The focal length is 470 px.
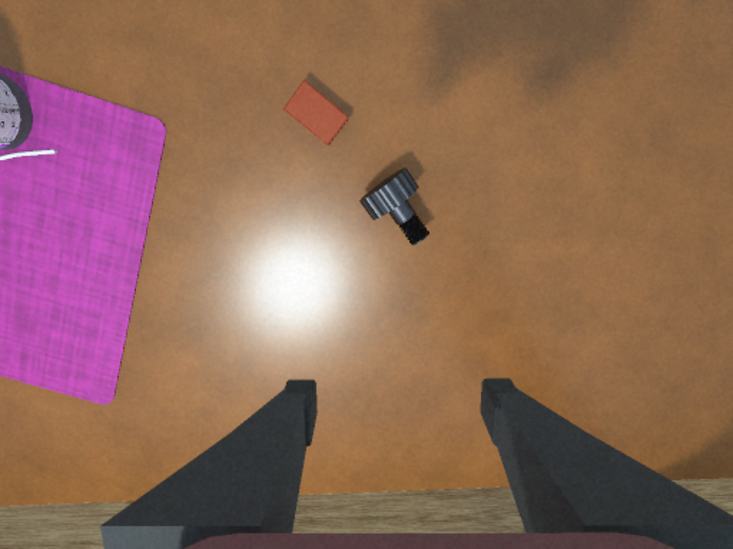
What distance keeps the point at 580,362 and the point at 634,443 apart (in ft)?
0.38

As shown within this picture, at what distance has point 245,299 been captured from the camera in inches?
17.78

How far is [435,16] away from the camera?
0.38 meters

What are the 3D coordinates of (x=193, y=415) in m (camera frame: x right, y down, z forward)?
(-0.180, 0.147, 0.488)

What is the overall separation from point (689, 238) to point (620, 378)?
0.490 feet

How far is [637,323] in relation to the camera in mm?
454

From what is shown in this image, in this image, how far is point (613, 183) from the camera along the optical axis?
41.7 centimetres

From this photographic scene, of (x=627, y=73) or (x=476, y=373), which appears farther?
(x=476, y=373)

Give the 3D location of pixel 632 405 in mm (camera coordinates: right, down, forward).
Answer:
(271, 134, 479)

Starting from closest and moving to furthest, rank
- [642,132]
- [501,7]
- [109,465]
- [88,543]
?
[501,7] < [642,132] < [109,465] < [88,543]

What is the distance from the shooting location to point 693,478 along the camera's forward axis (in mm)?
503

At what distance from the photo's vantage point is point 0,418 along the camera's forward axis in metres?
0.49

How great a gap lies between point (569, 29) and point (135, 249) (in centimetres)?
42.4

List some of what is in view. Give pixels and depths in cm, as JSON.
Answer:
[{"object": "bolt", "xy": [397, 205], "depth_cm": 37.8}, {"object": "block", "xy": [317, 113], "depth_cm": 38.6}]

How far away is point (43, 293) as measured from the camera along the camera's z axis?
0.45 metres

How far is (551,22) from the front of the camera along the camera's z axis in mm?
381

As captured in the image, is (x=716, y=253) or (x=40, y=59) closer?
(x=40, y=59)

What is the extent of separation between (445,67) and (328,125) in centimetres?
11.0
